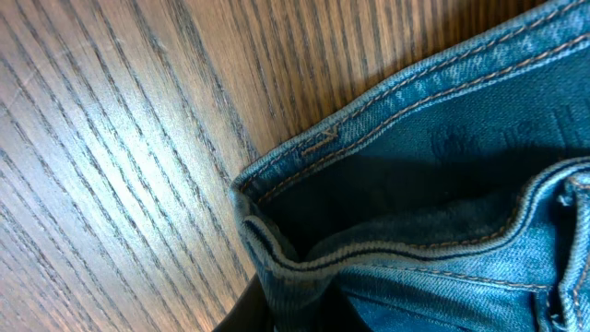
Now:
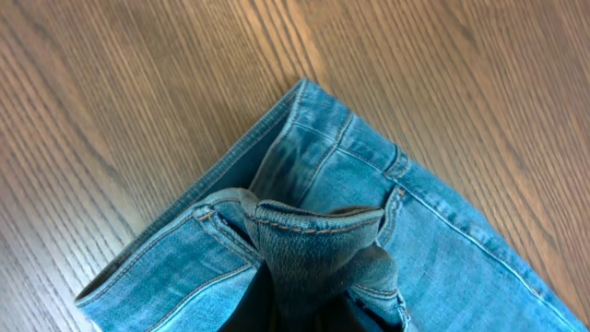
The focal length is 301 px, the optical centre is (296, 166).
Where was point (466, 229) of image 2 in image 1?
out of view
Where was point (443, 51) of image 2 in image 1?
out of view
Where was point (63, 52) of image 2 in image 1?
out of view
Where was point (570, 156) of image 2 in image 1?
out of view
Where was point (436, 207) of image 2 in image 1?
out of view
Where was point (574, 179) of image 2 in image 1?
out of view
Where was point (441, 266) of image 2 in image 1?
out of view
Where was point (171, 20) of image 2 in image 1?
out of view
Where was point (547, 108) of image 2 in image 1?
out of view
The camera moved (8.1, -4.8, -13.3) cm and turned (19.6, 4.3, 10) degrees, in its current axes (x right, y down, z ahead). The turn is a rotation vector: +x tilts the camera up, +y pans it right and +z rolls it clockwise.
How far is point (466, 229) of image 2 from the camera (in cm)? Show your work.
Same point in image 1: out of view, so can't triangulate
Depth ≈ 23.7 cm
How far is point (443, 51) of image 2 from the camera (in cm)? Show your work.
Same point in image 1: out of view, so can't triangulate
Depth ≈ 23.4 cm
